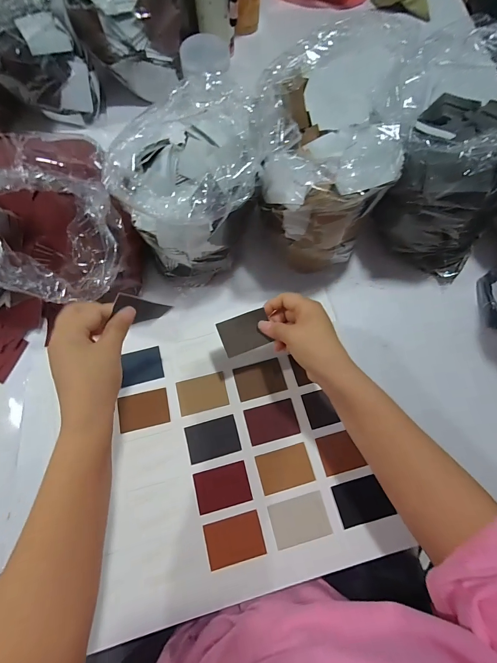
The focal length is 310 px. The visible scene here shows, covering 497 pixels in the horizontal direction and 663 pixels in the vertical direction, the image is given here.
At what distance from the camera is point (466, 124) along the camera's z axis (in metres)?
0.423

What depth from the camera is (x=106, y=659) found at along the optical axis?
0.378 meters

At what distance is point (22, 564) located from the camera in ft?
0.783

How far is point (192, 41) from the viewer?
1.698 ft

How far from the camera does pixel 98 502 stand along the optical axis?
10.70 inches

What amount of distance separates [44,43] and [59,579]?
734 mm

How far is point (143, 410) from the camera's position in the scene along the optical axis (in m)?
0.427

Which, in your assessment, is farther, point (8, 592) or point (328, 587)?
point (328, 587)

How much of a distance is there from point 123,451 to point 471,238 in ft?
1.930

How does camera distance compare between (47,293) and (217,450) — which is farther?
(217,450)

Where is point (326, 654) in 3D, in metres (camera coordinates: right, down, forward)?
(0.057, 0.236, 0.226)

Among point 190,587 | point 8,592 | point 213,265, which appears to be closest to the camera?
point 8,592

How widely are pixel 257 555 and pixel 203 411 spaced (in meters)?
0.181

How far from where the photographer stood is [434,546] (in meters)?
0.293

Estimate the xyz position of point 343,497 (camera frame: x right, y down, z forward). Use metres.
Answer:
(0.118, 0.206, 0.385)

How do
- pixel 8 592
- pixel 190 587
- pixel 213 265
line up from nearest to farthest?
pixel 8 592 → pixel 190 587 → pixel 213 265

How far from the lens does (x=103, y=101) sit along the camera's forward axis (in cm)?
61.6

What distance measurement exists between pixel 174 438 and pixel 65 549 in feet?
0.568

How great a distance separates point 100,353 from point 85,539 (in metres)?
0.157

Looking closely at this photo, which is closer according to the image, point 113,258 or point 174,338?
point 113,258

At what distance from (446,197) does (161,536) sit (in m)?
0.537

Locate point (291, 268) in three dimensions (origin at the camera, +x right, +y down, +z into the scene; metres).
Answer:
(0.068, -0.100, 0.494)

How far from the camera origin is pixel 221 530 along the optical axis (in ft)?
1.236
